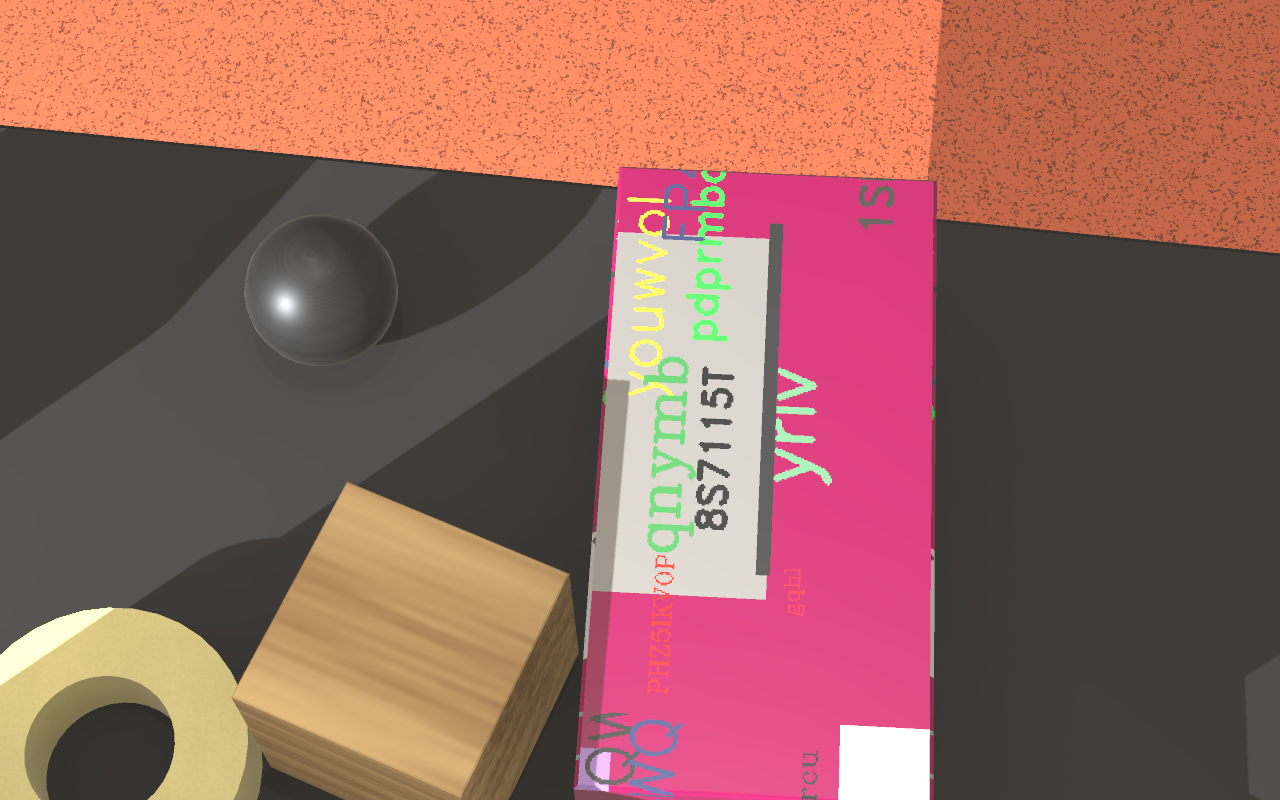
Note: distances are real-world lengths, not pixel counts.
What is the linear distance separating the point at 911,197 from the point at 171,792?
0.199 m

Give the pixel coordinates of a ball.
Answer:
(321, 290)

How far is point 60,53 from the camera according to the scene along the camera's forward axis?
1559 mm

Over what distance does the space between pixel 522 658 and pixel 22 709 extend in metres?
0.114

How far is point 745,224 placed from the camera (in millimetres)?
477

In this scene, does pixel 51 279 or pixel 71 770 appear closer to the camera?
pixel 71 770

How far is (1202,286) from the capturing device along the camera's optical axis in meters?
0.554

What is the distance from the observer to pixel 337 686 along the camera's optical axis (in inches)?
18.15

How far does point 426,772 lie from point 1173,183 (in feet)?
3.746

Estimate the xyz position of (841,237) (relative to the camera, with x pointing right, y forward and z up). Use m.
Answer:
(0.042, 0.475, 0.034)

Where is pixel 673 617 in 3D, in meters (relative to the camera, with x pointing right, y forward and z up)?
(0.006, 0.441, -0.042)

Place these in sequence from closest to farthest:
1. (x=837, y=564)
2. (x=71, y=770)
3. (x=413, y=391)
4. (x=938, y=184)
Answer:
(x=837, y=564) < (x=71, y=770) < (x=413, y=391) < (x=938, y=184)

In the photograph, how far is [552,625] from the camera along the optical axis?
47.5 cm

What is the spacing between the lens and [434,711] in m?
0.459

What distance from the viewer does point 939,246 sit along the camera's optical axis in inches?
22.03

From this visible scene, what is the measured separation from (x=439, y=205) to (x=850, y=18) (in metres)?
1.036

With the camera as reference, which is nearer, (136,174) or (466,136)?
(136,174)

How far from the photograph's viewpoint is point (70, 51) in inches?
61.39
